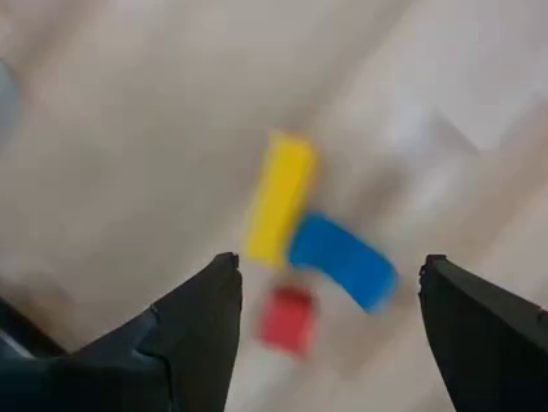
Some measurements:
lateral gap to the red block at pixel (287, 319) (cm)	left 1.4
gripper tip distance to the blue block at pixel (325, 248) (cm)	14.5
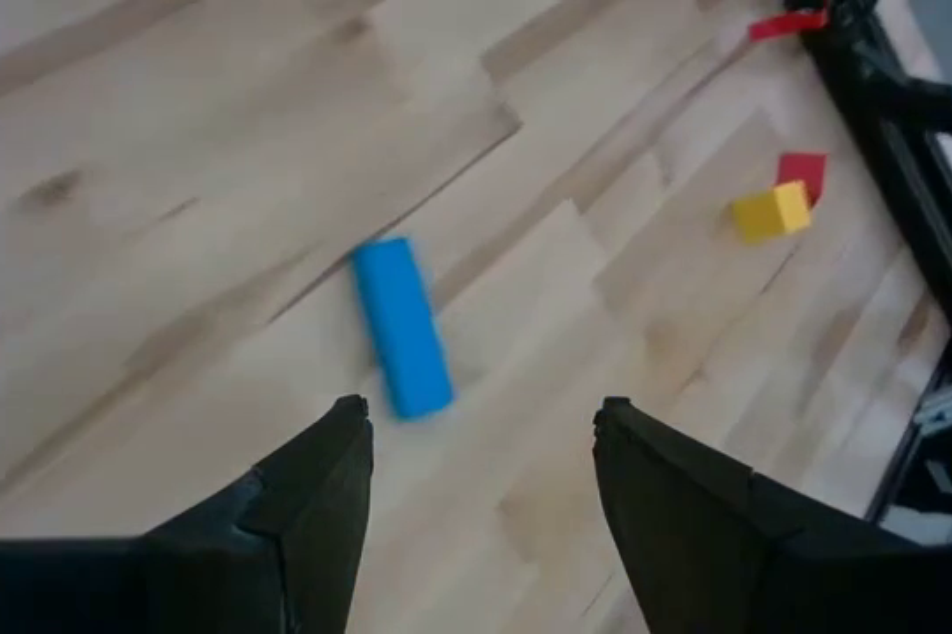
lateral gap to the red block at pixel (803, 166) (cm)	right 24.6
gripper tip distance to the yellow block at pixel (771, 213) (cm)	32.6
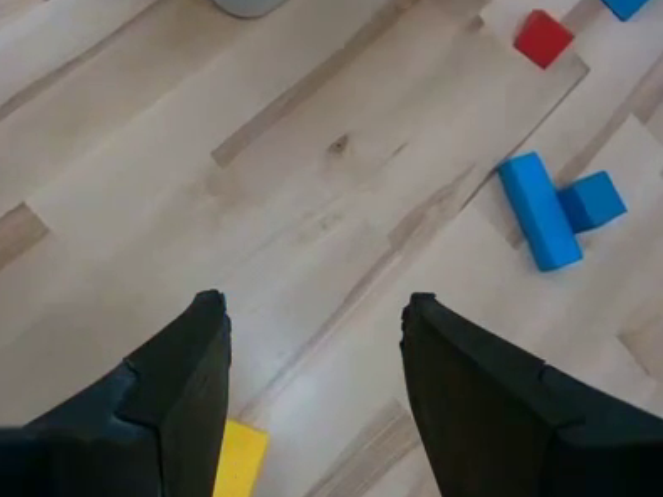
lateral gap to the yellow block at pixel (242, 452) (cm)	left 2.3
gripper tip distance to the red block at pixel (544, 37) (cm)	37.3
